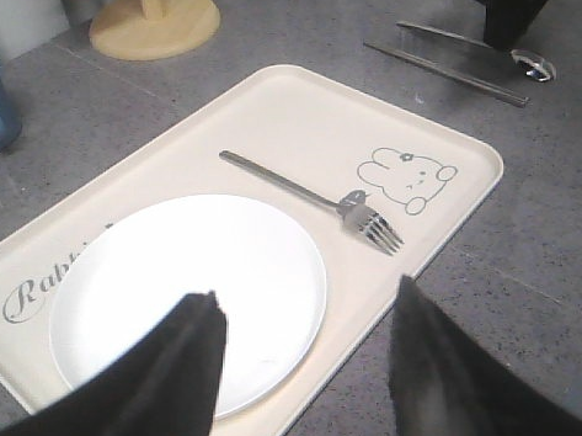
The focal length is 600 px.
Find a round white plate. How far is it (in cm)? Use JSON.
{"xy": [234, 246], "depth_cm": 45.1}
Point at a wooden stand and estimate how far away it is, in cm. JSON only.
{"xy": [156, 22], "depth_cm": 69.4}
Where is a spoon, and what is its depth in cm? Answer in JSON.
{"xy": [540, 70], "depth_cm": 59.2}
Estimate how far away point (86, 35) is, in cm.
70.2
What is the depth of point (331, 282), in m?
0.428
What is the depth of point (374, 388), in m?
0.372
